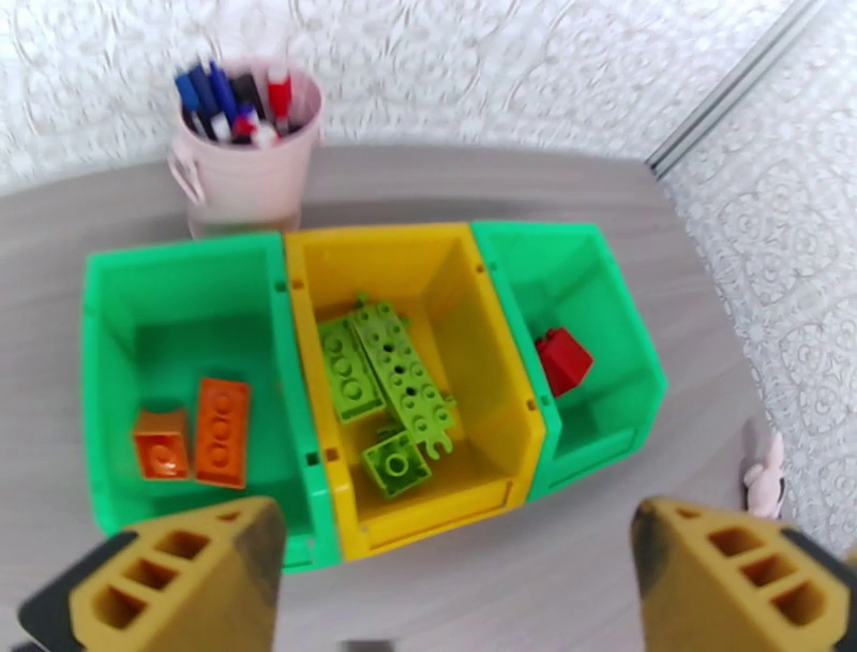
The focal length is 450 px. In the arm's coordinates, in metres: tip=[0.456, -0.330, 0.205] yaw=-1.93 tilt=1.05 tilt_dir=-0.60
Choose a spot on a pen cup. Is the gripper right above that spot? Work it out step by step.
Pen cup: at (246, 161)
Where the gripper would land: (342, 534)
Offset right in the picture: about -0.085 m
Offset up in the picture: about 0.172 m
Picture right, in the arm's axes = (cos(yaw), sin(yaw)) = (cos(-1.93), sin(-1.93)) = (-0.352, -0.936)
Picture up, in the arm's axes = (-sin(yaw), cos(yaw)) = (0.936, -0.352)
Move = offset right * picture right + offset up * picture up = -0.085 * (-0.352, -0.936) + 0.172 * (0.936, -0.352) = (0.191, 0.019) m
Goal = tip + move = (0.456, -0.330) + (0.191, 0.019) = (0.647, -0.311) m
Distance to move = sqrt(0.191^2 + 0.019^2) = 0.192 m
Lined up (within 0.02 m)? 0.192 >= 0.02, so no
